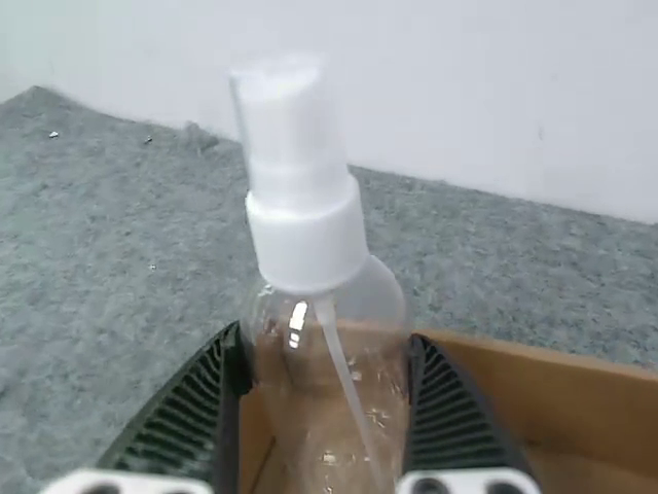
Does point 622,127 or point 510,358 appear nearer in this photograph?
point 510,358

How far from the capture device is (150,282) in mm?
320

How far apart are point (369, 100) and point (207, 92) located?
0.556 feet

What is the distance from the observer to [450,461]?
0.084 metres

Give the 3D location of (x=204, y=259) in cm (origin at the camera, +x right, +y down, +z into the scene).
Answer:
(-9.7, 0.9, 33.6)

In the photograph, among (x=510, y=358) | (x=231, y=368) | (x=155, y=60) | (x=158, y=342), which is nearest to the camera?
(x=231, y=368)

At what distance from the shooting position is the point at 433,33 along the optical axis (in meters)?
0.330

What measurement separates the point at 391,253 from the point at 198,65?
0.264 meters

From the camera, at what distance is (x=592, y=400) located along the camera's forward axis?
0.187 meters

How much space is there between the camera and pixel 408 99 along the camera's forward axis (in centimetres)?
37.3

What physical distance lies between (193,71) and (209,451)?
43.2cm

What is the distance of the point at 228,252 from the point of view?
1.119 feet

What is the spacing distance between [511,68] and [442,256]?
13.9 centimetres

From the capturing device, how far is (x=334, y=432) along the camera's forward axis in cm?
12.5

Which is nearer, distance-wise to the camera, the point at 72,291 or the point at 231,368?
the point at 231,368

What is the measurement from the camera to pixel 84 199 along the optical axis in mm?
403

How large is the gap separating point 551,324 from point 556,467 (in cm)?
9.7

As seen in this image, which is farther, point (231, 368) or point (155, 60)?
point (155, 60)

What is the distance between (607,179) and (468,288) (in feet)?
0.454

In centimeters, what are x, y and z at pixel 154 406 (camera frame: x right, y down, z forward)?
(-3.7, 3.1, 9.3)

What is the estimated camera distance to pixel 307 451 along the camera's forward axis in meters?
0.128

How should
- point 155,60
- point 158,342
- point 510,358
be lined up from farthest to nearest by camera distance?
point 155,60 → point 158,342 → point 510,358

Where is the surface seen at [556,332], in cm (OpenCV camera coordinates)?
(12.7, 4.9, 27.2)
